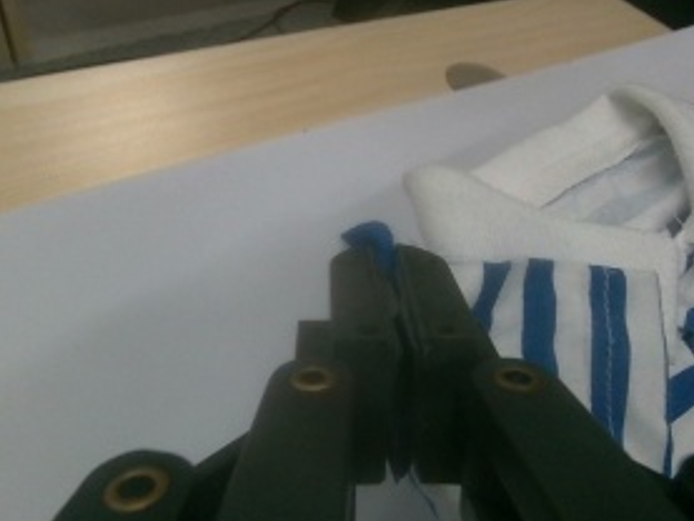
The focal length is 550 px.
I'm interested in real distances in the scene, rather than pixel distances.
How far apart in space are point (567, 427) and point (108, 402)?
127 millimetres

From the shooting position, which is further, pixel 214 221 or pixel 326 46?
pixel 326 46

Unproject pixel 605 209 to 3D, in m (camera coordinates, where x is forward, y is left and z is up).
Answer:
(0.200, -0.094, 0.019)

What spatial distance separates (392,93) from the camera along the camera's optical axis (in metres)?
0.316

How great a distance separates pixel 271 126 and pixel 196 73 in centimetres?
5.4

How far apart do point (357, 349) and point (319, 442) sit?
21 millimetres

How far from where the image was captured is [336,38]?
340mm

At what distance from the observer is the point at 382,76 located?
325 mm

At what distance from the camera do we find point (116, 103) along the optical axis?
10.09 inches

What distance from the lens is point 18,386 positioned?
0.477ft

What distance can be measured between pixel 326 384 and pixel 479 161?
0.206 meters

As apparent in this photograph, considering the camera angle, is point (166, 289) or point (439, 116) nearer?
point (166, 289)

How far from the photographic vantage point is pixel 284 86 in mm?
296

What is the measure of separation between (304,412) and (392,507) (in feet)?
0.319

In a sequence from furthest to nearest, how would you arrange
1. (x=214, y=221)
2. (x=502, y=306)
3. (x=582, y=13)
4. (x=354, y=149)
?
(x=582, y=13)
(x=354, y=149)
(x=214, y=221)
(x=502, y=306)

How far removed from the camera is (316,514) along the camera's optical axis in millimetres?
52

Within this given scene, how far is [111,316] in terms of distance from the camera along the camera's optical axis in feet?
0.541

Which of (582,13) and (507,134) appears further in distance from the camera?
(582,13)

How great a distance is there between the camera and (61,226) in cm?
18.1

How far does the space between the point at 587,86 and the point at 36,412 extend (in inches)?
12.91

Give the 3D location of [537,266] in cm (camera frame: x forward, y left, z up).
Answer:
(17.1, -5.9, -0.2)

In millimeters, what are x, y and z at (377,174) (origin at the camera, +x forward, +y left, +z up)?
(235, -13, 37)

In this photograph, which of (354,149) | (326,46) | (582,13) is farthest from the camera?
(582,13)
